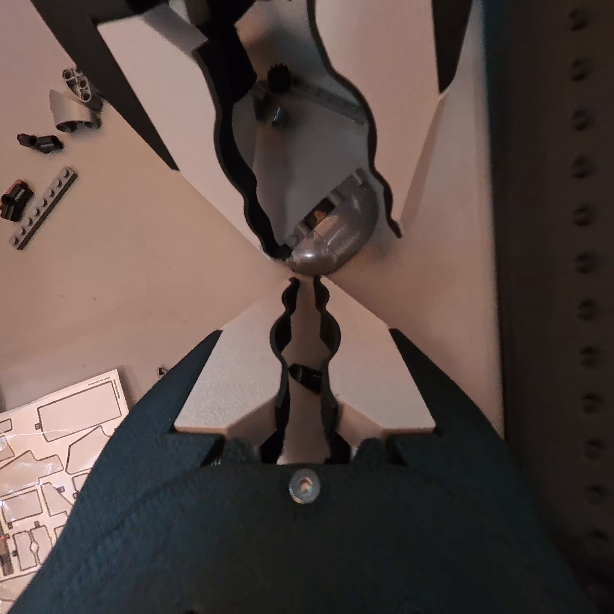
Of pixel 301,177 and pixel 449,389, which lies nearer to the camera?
pixel 449,389

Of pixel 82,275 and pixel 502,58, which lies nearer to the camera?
pixel 502,58

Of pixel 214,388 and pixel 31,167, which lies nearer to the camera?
pixel 214,388

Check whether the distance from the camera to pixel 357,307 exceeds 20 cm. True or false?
false

